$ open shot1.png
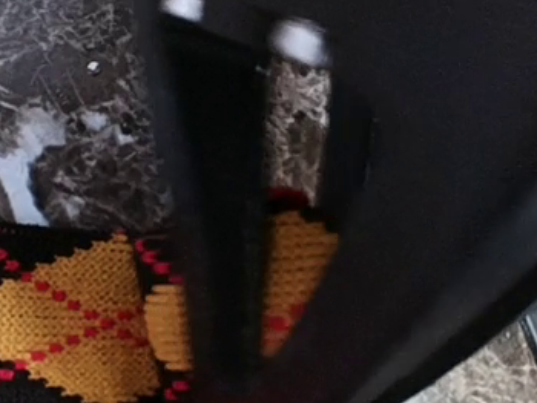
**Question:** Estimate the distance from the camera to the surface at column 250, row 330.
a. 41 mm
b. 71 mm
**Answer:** b.

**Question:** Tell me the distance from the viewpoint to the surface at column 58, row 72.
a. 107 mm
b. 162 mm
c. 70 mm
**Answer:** a.

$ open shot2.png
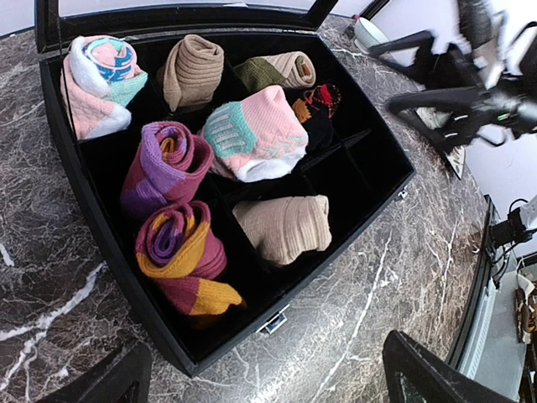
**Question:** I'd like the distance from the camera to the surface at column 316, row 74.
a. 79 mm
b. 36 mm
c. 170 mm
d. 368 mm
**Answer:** d.

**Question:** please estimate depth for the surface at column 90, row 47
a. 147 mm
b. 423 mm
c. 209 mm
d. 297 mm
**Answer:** a.

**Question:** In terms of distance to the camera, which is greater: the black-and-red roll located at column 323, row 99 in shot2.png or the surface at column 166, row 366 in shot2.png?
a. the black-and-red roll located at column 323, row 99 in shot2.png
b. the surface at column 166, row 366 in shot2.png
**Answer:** a.

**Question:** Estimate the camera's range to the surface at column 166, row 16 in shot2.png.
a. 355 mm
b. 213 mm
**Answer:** b.

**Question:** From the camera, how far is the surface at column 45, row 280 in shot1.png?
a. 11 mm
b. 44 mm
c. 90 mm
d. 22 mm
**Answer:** c.

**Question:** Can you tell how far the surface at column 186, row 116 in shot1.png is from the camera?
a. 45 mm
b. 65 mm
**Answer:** b.

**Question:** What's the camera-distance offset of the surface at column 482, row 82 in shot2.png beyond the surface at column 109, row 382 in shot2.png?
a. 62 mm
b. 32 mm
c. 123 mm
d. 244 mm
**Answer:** c.

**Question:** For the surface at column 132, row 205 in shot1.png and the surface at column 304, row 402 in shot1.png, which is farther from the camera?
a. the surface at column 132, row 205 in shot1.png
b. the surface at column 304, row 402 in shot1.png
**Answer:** a.

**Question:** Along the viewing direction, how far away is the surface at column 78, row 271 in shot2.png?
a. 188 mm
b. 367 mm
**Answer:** a.

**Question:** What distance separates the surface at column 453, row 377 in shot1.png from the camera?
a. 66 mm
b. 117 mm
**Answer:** b.

